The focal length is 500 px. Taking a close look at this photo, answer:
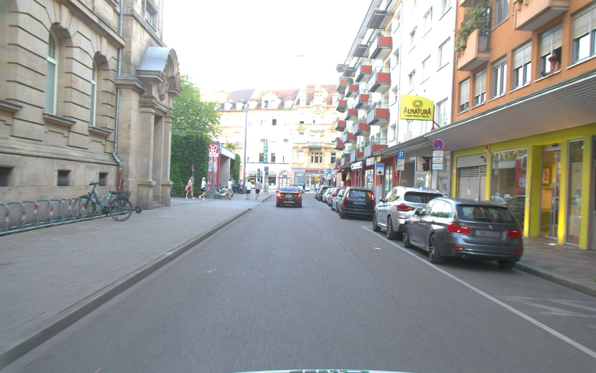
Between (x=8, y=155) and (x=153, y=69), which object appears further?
(x=153, y=69)

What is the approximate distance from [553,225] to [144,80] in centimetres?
1708

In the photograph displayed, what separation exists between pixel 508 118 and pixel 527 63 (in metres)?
2.95

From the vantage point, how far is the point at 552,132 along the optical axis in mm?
15682

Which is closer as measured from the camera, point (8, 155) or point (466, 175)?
point (8, 155)

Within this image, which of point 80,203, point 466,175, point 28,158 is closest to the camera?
point 28,158

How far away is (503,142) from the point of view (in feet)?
63.5

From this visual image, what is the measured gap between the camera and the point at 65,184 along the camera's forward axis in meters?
16.1

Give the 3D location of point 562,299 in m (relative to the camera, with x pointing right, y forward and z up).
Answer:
(4.05, 7.83, -1.72)

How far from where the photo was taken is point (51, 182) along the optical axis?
1482 centimetres

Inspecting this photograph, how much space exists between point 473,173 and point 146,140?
51.0 feet

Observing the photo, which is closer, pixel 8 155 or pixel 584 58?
pixel 8 155

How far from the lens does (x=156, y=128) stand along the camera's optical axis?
25251 mm

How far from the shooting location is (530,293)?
810 centimetres

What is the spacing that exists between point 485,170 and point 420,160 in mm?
8083

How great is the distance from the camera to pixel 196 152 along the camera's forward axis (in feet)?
142

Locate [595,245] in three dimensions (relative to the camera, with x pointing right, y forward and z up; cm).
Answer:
(779, 1337, -158)

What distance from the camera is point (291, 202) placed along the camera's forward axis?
3385 cm

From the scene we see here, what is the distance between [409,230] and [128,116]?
13077 millimetres

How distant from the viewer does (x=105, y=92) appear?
20019 millimetres

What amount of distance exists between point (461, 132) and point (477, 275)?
462 inches

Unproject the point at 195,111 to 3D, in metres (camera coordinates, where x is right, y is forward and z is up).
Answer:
(-12.12, 56.36, 7.69)

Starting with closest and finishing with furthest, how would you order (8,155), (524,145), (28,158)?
1. (8,155)
2. (28,158)
3. (524,145)
